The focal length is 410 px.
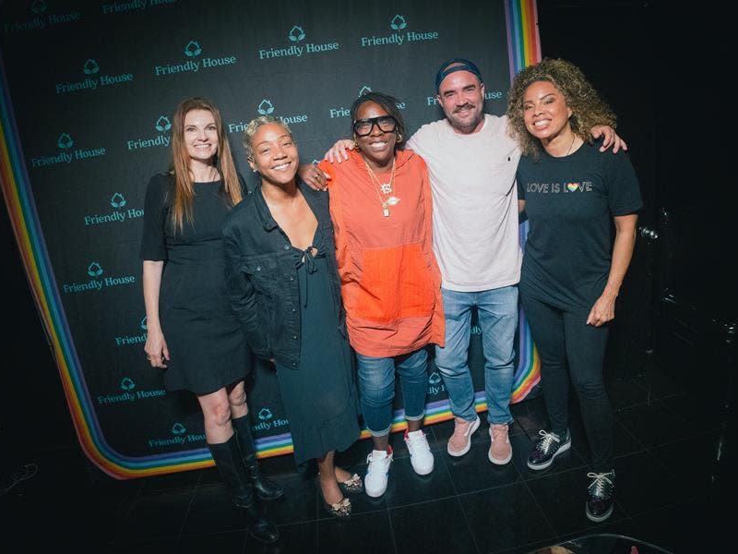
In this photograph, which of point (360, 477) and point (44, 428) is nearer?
point (360, 477)

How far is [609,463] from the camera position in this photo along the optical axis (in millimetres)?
1983

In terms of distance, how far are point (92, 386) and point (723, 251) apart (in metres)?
3.87

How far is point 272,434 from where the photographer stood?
271 cm

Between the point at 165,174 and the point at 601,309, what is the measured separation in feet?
6.89

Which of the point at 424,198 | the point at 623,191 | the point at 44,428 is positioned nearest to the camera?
the point at 623,191

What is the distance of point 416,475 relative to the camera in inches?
94.6

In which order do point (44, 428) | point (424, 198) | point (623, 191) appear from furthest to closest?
point (44, 428) → point (424, 198) → point (623, 191)

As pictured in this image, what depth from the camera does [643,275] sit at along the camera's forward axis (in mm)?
2764

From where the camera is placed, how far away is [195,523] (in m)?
2.34

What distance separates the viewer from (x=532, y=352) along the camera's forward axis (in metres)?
2.80

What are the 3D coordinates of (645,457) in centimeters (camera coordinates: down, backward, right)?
(101, -228, 155)

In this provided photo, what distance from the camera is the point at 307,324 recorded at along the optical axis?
193 cm

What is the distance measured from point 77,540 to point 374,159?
2.60m

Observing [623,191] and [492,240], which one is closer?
[623,191]

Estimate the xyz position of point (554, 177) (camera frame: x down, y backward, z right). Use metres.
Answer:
(-0.45, -1.86, 0.85)

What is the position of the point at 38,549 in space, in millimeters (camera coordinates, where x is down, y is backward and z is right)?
(1473, -2301, -1784)

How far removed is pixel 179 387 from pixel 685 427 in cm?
291

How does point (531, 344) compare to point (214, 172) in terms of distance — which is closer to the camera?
point (214, 172)

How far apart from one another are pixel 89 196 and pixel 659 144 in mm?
3566

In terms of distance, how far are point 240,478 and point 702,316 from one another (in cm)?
291

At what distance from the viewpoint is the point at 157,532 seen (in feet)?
7.58

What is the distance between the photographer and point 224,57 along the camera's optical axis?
2296mm
